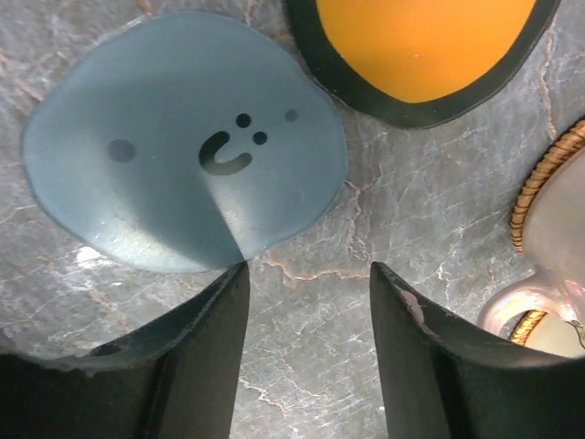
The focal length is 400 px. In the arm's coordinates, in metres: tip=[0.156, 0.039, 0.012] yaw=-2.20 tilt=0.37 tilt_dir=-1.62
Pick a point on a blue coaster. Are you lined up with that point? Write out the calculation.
Blue coaster: pixel (184, 142)
Where the gripper would land: (301, 256)
Gap right in the picture ≈ -0.034 m
Gap up in the picture ≈ 0.057 m
Picture right, in the arm's axes = (cos(yaw), sin(yaw)) = (cos(-2.20), sin(-2.20)) = (-0.589, -0.808)
Picture up, in the arm's axes = (-sin(yaw), cos(yaw)) = (0.808, -0.589)
Move = gap right * picture right + gap up * picture up = -0.034 * (-0.589, -0.808) + 0.057 * (0.808, -0.589) = (0.066, -0.006) m
Target = tip + move = (0.156, 0.039) + (0.066, -0.006) = (0.222, 0.033) m
Length of the move = sqrt(0.066^2 + (-0.006)^2) = 0.066 m
Lined up (within 0.02 m)? 0.066 >= 0.02, so no
